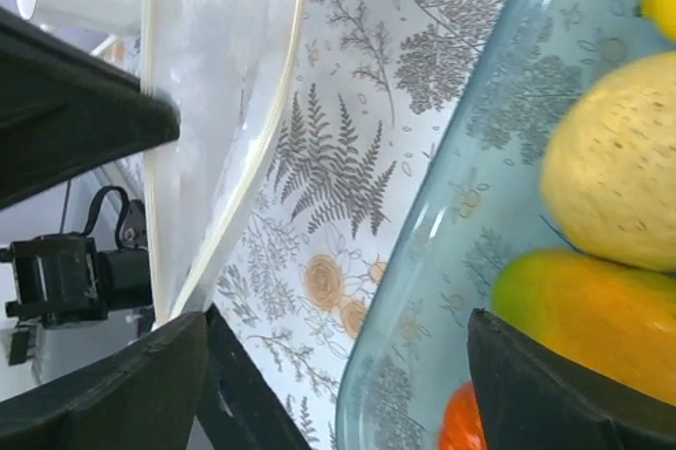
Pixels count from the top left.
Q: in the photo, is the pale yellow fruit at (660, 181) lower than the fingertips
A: no
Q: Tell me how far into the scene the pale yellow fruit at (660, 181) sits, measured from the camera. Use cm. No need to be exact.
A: 16
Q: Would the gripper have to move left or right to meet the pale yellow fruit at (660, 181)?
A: right
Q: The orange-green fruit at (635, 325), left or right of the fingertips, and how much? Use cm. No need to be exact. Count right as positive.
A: +10
